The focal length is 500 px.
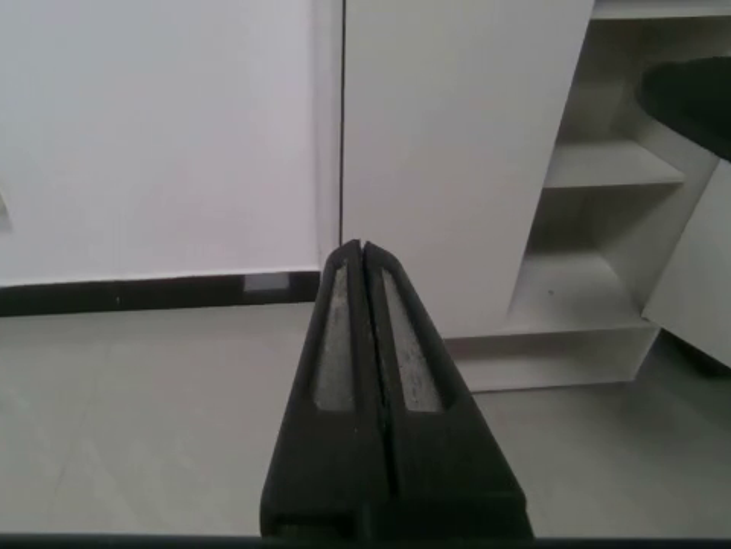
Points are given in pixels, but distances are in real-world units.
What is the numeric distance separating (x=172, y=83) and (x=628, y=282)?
69.7cm

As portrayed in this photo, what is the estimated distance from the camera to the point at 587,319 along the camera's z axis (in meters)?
0.70

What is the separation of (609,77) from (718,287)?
32.2 cm

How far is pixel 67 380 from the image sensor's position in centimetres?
69.4

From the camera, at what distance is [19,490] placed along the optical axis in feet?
1.87

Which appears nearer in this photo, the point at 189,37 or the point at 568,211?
the point at 189,37

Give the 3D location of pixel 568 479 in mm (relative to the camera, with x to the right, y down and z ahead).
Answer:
(262, 267, 656)

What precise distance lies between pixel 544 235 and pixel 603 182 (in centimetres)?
20.7

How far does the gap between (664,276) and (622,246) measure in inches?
4.12

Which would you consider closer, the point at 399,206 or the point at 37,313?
the point at 399,206

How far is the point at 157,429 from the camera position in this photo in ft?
2.14

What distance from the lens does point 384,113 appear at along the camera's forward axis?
465 millimetres

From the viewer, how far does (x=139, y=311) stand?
796mm

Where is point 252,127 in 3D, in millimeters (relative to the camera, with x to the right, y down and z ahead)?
(-162, -208, 686)

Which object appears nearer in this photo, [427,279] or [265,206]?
[427,279]

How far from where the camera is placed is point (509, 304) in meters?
0.64

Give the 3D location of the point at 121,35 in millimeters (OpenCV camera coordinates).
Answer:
(-310, -302, 596)

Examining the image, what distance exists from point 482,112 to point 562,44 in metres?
0.09

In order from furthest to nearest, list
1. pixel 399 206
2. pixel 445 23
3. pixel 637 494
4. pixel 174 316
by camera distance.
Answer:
pixel 174 316
pixel 637 494
pixel 399 206
pixel 445 23

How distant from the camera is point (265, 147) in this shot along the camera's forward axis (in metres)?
0.70

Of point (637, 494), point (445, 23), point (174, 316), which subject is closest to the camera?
point (445, 23)

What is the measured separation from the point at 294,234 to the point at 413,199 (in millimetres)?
312

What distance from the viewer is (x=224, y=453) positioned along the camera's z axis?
634 millimetres
